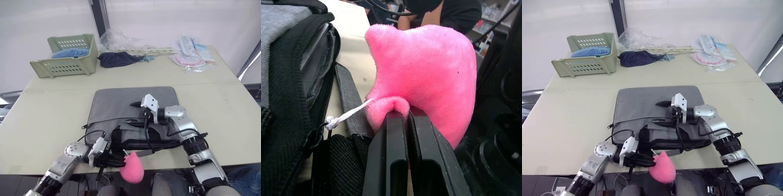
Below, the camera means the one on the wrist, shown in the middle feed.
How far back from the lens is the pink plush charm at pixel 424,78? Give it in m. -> Looking through the camera, the pink plush charm at pixel 424,78 is about 0.088 m away.
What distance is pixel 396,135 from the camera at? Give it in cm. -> Pixel 396,135 lies at roughly 6.5 cm from the camera.
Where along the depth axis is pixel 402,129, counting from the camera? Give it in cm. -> Looking through the camera, pixel 402,129 is about 6.8 cm away.
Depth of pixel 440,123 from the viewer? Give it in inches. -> The estimated depth of pixel 440,123 from the camera is 4.0 in.
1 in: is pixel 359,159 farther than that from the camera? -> yep
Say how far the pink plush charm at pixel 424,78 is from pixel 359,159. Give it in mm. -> The estimated distance from pixel 359,159 to the pink plush charm at pixel 424,78 is 55 mm.
